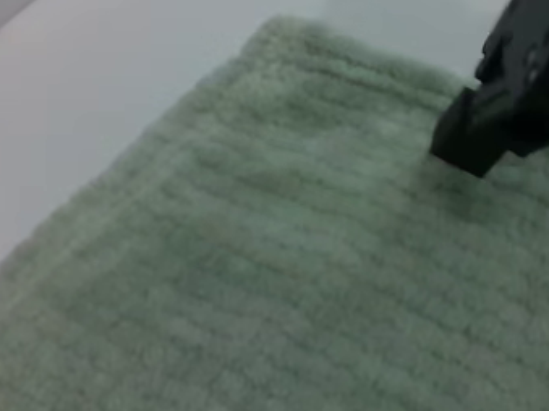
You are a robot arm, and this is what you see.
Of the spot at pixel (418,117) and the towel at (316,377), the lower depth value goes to the towel at (316,377).
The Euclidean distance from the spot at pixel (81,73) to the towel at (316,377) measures 171 mm.
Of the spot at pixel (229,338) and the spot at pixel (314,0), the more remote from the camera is the spot at pixel (314,0).
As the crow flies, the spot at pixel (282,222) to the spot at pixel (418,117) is 61 mm.
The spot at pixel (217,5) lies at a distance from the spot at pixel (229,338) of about 163 mm.
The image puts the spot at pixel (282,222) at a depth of 312 mm.
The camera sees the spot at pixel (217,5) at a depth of 397 mm.
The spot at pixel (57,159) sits 353 mm from the camera.
